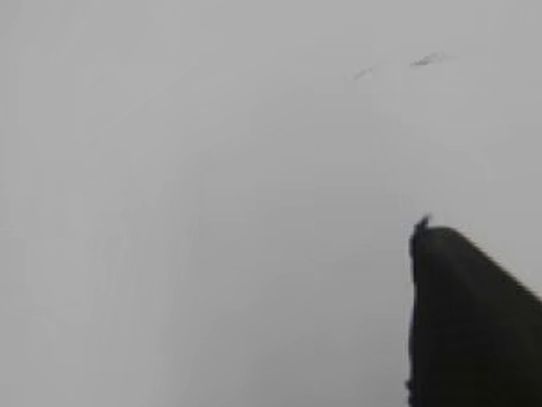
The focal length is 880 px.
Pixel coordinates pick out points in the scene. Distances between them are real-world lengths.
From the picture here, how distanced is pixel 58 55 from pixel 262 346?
169 millimetres

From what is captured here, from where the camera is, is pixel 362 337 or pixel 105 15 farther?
pixel 105 15

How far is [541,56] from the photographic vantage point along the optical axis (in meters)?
0.409

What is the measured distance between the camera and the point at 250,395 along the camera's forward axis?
13.41 inches

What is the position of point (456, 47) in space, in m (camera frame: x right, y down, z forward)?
(0.085, -0.072, 0.411)

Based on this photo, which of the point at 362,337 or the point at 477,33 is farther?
the point at 477,33

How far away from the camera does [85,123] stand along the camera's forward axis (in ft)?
1.287

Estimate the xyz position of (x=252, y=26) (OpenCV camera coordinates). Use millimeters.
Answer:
(-9, -84, 417)

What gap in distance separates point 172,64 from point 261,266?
0.356 ft

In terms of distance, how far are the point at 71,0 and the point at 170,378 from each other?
0.635 feet

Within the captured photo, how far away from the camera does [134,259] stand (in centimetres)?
36.4

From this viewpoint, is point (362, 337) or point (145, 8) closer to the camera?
point (362, 337)

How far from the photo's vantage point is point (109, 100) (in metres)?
0.398

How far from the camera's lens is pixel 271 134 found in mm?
390

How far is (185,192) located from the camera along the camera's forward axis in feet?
1.239

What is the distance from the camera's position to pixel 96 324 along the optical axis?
352mm

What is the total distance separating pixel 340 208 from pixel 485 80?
9.3 centimetres

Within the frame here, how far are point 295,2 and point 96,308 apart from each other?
0.175m

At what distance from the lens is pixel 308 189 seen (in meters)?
0.379

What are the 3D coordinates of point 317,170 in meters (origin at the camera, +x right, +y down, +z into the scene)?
(0.020, -0.014, 0.382)

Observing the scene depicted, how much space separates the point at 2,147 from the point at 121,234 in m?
0.071
